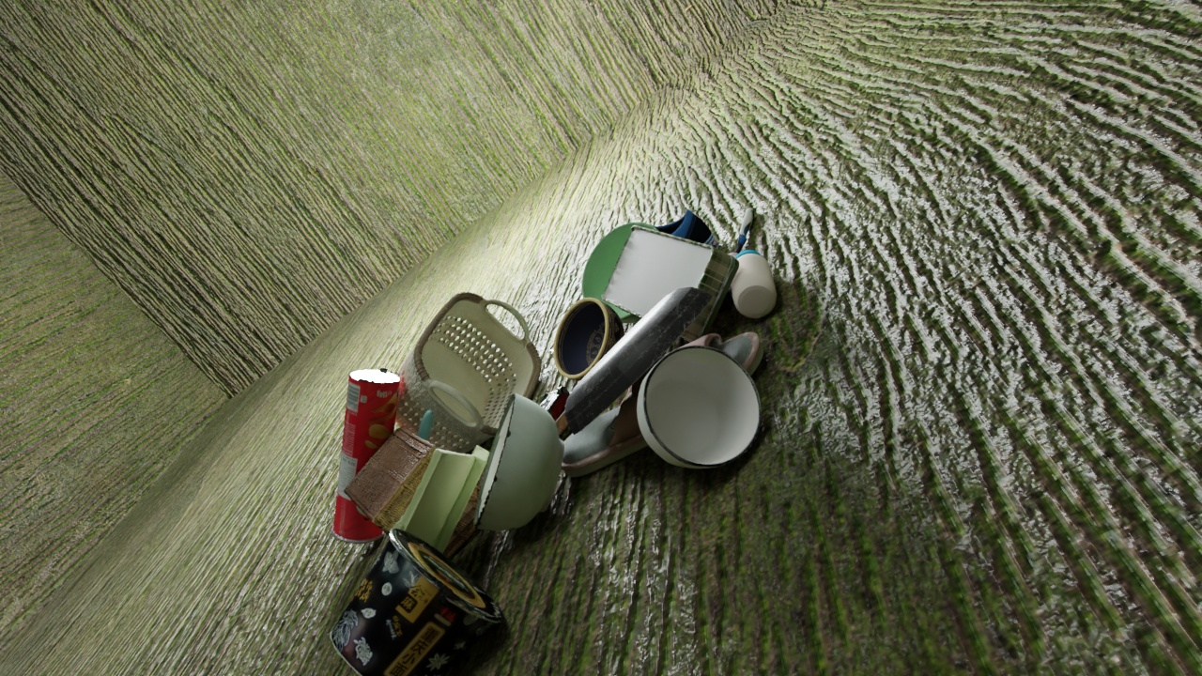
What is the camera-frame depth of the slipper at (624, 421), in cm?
95.0
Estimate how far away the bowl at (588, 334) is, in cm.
117.0
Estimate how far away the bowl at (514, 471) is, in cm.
95.2
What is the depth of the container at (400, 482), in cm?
107.8
